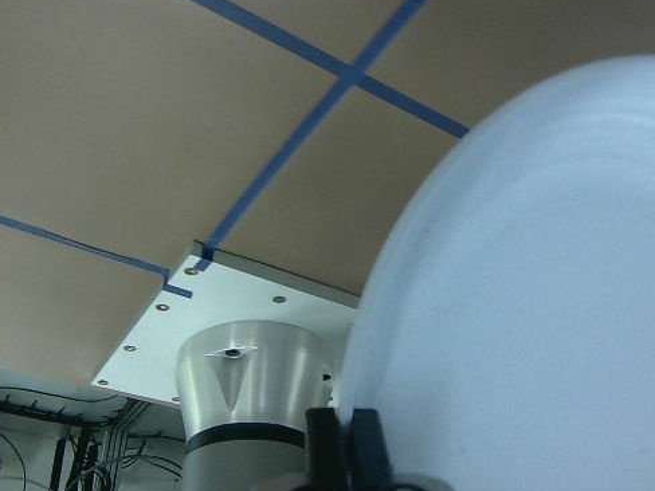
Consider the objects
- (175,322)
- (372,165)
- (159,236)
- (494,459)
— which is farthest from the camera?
(175,322)

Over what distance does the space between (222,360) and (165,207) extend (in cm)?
16.3

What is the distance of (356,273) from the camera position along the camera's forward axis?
517 millimetres

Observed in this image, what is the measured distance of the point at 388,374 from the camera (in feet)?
0.697

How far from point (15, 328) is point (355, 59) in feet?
1.381

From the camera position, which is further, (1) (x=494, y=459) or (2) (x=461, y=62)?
(2) (x=461, y=62)

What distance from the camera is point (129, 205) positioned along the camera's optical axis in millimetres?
441

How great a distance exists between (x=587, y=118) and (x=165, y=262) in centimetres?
35.2

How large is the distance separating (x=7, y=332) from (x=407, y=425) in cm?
48.8

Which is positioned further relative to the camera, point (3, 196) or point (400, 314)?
point (3, 196)

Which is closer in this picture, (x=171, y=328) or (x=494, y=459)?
(x=494, y=459)

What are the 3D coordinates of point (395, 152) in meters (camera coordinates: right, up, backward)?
(0.044, 0.061, -0.411)

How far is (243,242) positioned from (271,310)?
79mm

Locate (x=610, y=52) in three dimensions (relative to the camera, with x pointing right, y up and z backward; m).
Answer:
(0.159, 0.109, -0.356)

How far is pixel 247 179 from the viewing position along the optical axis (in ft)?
1.392

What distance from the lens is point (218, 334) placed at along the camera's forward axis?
54.1 cm

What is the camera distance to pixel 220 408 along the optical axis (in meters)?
0.526

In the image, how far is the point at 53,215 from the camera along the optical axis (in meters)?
0.446

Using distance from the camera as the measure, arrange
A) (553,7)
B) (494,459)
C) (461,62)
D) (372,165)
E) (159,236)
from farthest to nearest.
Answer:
(159,236) > (372,165) > (461,62) > (553,7) > (494,459)

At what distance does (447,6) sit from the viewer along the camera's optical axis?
1.076 feet

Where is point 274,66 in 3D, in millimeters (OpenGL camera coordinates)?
(-30, 103, -353)

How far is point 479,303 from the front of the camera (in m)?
0.228

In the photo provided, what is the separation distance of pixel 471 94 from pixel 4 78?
275 millimetres
